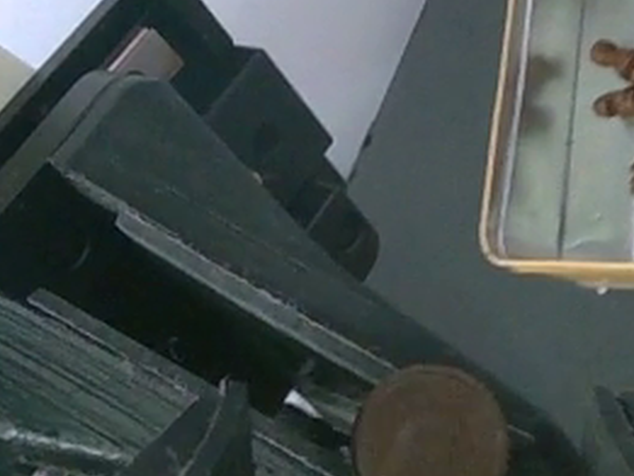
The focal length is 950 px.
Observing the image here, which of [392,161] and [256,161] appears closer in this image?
[256,161]

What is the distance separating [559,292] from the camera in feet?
1.587

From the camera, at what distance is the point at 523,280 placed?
0.509 metres

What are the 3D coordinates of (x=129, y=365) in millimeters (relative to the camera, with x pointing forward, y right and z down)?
(119, -22, 15)

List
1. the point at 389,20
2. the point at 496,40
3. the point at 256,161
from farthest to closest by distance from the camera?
the point at 389,20 → the point at 496,40 → the point at 256,161

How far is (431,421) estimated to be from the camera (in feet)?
0.327

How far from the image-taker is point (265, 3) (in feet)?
2.214

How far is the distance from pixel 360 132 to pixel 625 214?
332mm

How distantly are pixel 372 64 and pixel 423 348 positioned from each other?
635 millimetres

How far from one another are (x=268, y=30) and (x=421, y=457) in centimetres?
61.3

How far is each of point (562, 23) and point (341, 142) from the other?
28.6 cm

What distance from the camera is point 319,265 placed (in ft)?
0.394

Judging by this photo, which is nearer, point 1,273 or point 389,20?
point 1,273

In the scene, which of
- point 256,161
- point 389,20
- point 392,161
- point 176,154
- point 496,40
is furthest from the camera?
point 389,20

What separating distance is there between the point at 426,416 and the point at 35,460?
0.168 ft

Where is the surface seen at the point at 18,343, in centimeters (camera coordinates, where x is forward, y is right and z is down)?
(12.3, -3.7, 1.3)

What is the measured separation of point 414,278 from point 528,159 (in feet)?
0.479

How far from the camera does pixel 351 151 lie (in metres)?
0.755

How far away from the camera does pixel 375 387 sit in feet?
0.338

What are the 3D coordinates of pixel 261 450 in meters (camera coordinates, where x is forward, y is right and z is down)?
(0.109, -0.006, 0.023)

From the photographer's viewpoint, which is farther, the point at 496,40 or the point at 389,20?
the point at 389,20

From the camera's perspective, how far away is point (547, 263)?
414mm

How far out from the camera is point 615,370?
0.443 metres
